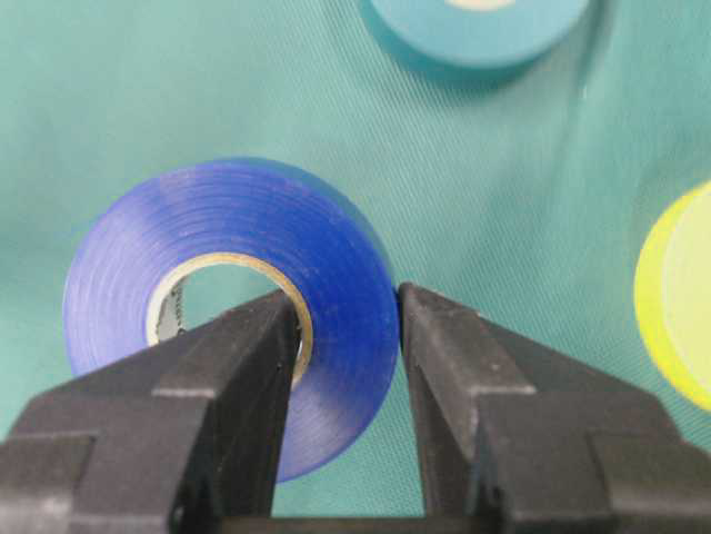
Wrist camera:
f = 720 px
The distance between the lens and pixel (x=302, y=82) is 8.6 in.
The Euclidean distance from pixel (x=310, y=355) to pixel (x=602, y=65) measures 5.4 in.
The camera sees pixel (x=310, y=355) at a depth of 6.0 in.
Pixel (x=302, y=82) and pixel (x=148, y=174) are 2.1 in apart.
